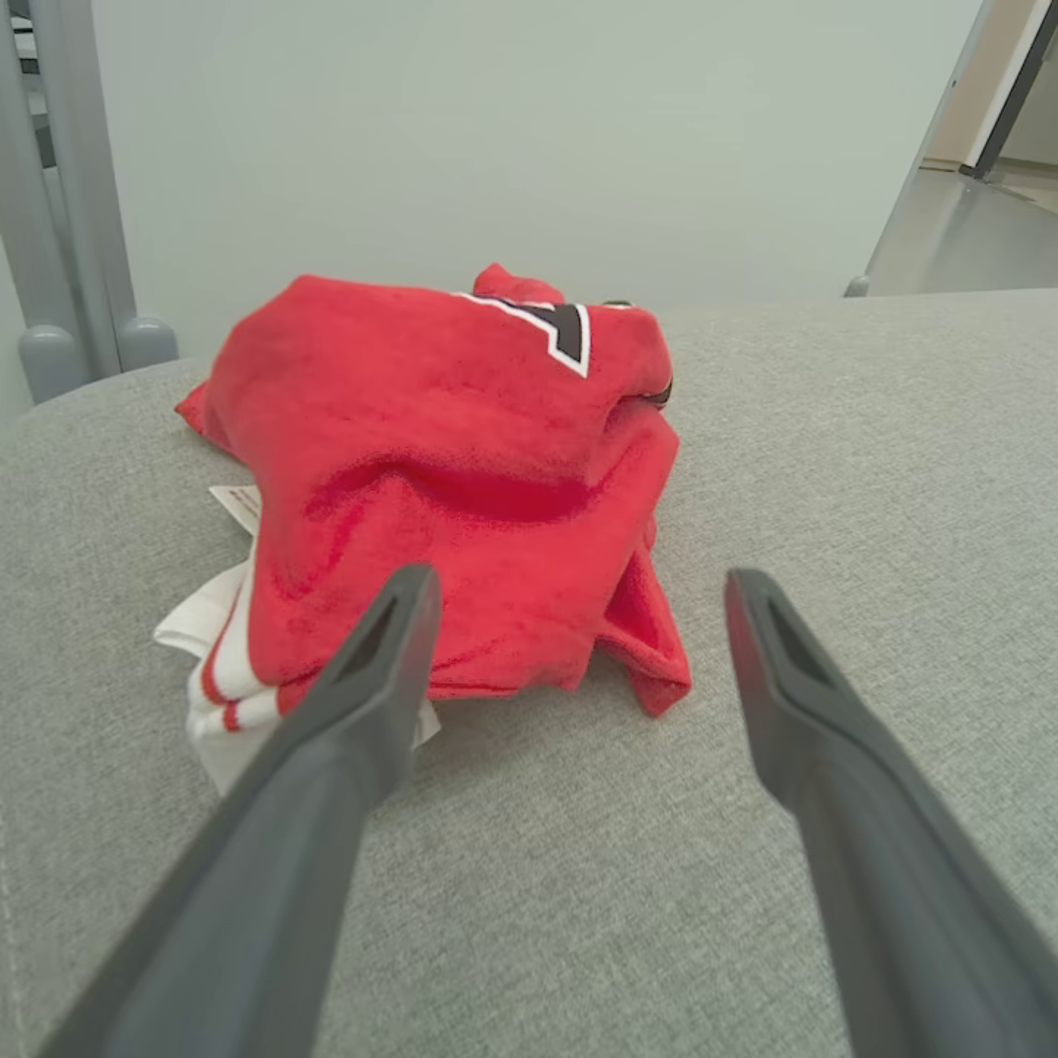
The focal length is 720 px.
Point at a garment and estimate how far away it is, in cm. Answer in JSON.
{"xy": [447, 431], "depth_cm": 14.1}
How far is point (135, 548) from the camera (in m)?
0.225
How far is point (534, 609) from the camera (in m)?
0.145
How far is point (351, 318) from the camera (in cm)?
14.7
